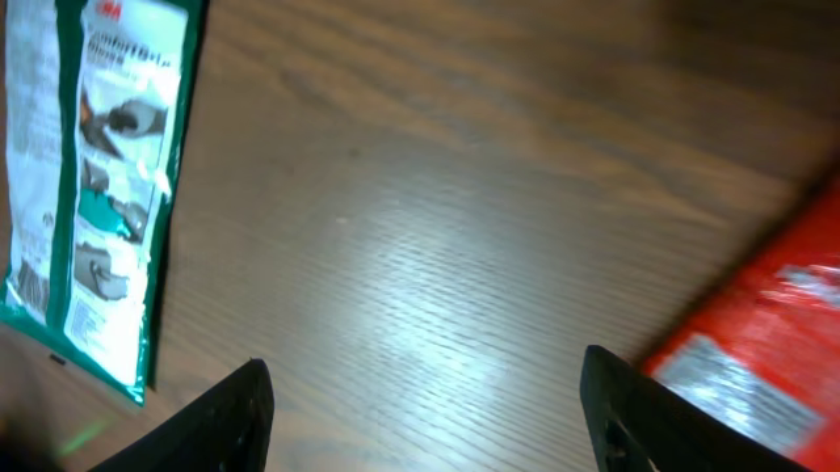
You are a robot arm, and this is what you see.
- how far left right up down to get on the packet at [100, 53]
Answer in inches. Round it. Don't use digits.
- left by seven inches, up by three inches
- How far ahead, along the approach direction, is the packet at [100, 53] from the gripper fingers, in inches? Round it. Don't use digits.
- seven inches
